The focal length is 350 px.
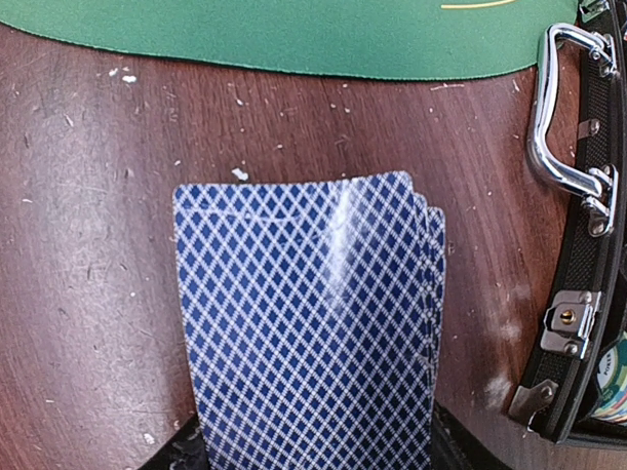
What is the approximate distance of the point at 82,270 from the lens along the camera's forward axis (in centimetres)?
8.8

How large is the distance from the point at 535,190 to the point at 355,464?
0.129m

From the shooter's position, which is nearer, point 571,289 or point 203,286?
point 203,286

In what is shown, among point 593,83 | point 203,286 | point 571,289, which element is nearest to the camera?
point 203,286

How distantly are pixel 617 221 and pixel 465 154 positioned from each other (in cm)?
7.3

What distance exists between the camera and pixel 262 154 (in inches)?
4.09

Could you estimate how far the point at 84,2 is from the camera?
0.089m

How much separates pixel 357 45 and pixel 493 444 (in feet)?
0.561

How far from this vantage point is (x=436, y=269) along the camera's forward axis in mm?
85

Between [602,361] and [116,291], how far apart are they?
0.567 feet

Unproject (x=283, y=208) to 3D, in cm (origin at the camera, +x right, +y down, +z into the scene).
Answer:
(-0.7, -0.6, 8.2)

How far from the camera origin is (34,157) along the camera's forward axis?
8.6cm

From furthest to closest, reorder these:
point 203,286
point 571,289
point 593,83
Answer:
1. point 593,83
2. point 571,289
3. point 203,286

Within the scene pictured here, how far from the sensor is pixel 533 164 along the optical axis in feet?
0.406

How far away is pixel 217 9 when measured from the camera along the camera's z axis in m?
0.101

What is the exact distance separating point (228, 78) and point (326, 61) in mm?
34

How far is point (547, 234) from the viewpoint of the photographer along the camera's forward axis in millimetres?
132

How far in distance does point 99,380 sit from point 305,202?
0.082m

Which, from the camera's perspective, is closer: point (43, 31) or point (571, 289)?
point (43, 31)

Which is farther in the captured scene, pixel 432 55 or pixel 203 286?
pixel 432 55

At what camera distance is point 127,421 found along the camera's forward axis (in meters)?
0.088

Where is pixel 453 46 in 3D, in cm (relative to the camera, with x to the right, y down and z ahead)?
(5.8, -7.9, 12.4)

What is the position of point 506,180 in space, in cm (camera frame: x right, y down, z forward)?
(7.9, -2.2, 12.7)
